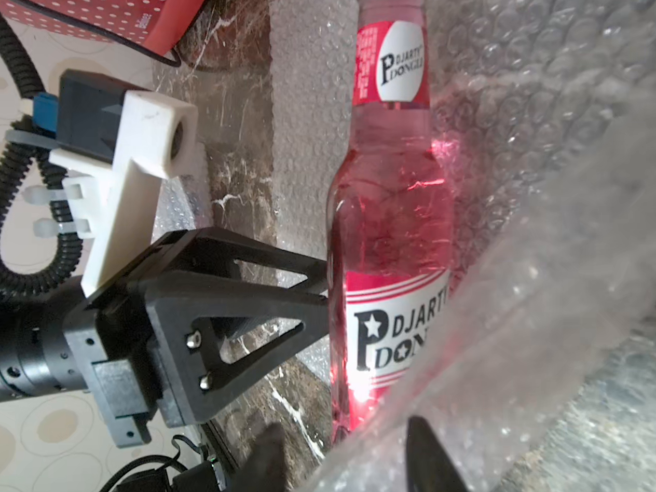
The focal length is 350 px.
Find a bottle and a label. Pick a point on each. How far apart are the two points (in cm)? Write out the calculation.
Bottle: at (390, 201), depth ≈ 12.3 cm
Label: at (390, 60), depth ≈ 11.7 cm
Difference across the image ≈ 4.3 cm
Depth difference = 12.3 - 11.7 = 0.6 cm
Total distance = √(difference across the image² + depth difference²) = √(4.3² + 0.6²) = 4.3 cm
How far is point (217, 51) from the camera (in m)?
0.358
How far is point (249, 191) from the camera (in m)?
0.337
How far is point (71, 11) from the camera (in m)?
0.347
